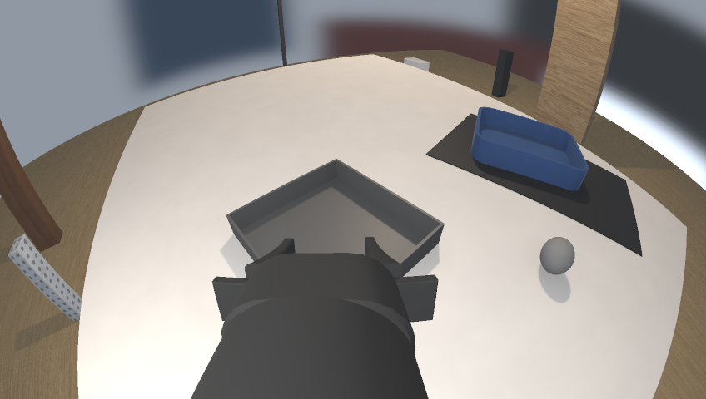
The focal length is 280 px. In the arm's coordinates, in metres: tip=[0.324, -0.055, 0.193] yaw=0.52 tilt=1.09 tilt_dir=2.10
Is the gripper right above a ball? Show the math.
Ball: at (557, 255)
Spot straight below the gripper: (338, 319)
Offset right in the picture ≈ 0.241 m
Offset up in the picture ≈ 0.027 m
Picture right, in the arm's axes = (cos(yaw), sin(yaw)) = (cos(0.52), sin(0.52)) = (0.868, 0.497)
Picture up, in the arm's axes = (-sin(yaw), cos(yaw)) = (-0.497, 0.868)
Move = offset right * picture right + offset up * picture up = 0.241 * (0.868, 0.497) + 0.027 * (-0.497, 0.868) = (0.196, 0.143) m
Target = tip + move = (0.324, -0.055) + (0.196, 0.143) = (0.520, 0.088) m
Distance to move = sqrt(0.196^2 + 0.143^2) = 0.243 m
Lined up (within 0.02 m)? 0.243 >= 0.02, so no
